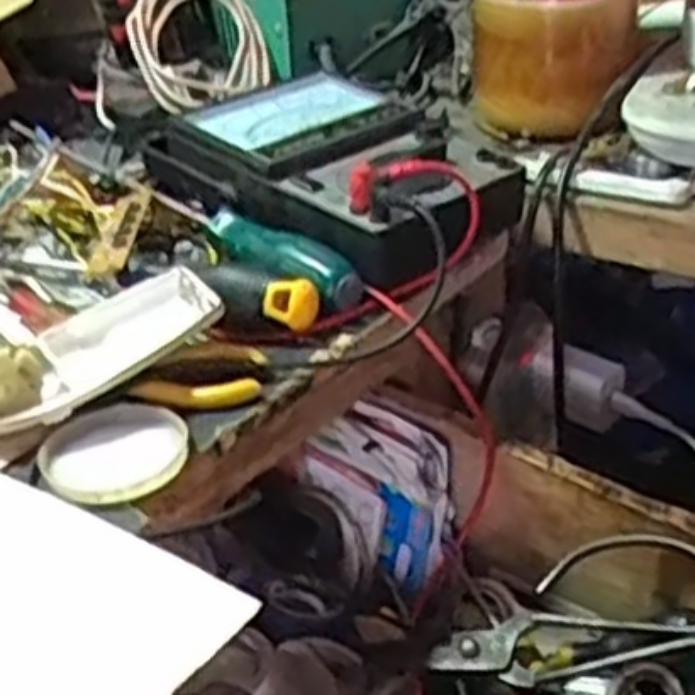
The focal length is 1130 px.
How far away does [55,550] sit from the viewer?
39.7cm

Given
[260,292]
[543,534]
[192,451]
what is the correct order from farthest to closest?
[543,534] > [260,292] > [192,451]

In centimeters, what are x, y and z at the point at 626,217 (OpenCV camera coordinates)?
(14.7, -6.9, 59.2)

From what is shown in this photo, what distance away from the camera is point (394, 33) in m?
0.743

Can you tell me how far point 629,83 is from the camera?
2.069 ft

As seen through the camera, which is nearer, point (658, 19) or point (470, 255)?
point (470, 255)

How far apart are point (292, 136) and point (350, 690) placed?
0.910ft

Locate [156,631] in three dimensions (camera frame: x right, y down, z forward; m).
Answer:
(-0.061, 0.091, 0.359)

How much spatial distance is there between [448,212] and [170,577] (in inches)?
9.61

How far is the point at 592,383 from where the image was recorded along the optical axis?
669mm

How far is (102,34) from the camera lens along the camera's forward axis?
0.740 m

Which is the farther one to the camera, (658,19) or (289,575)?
(658,19)

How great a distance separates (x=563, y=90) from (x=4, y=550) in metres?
0.405

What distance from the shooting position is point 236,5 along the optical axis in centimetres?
71.3

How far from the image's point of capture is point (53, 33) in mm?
751

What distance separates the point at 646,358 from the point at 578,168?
31.9cm

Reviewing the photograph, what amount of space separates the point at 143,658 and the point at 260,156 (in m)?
0.285

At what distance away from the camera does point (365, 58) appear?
28.70 inches

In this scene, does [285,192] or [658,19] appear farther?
[658,19]

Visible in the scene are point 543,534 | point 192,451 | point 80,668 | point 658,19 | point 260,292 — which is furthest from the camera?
point 658,19

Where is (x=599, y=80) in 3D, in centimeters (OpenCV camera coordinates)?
(14.7, -15.6, 65.9)

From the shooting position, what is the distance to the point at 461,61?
74.1 cm

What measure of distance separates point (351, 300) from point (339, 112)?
0.452ft
